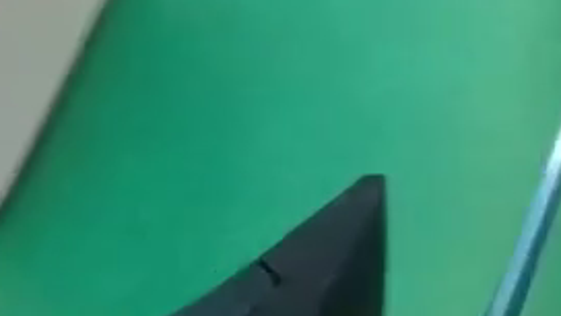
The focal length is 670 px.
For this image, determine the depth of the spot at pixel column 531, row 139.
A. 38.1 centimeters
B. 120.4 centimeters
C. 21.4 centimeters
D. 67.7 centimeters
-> C
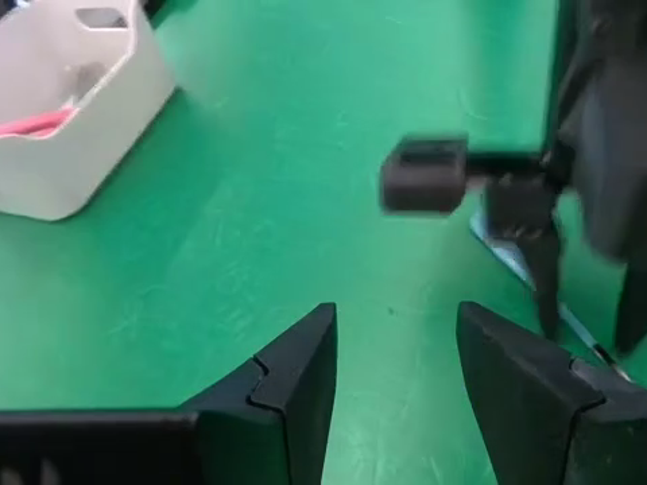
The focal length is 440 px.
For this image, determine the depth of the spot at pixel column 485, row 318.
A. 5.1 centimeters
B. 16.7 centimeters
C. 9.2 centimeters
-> C
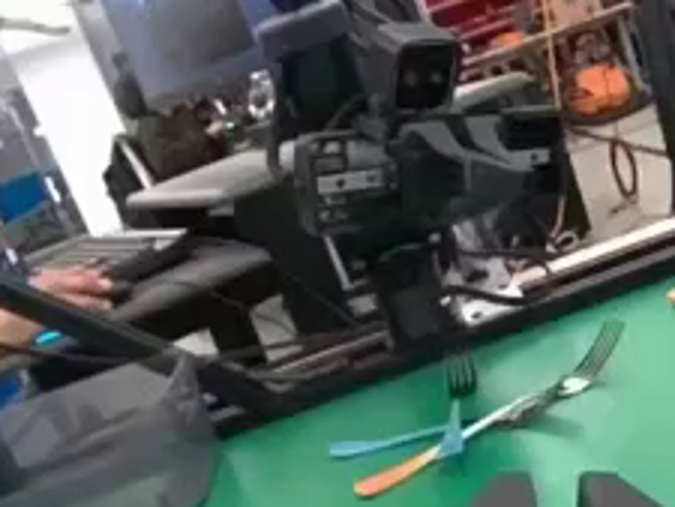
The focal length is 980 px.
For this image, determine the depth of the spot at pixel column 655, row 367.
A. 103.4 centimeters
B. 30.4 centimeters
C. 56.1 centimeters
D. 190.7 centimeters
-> C
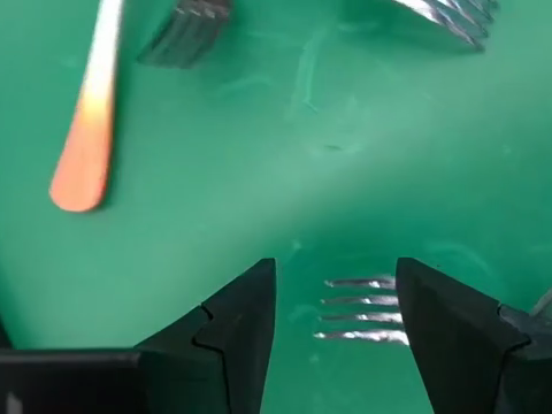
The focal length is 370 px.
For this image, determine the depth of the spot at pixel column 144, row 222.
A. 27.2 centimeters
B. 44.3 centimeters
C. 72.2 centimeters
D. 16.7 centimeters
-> D
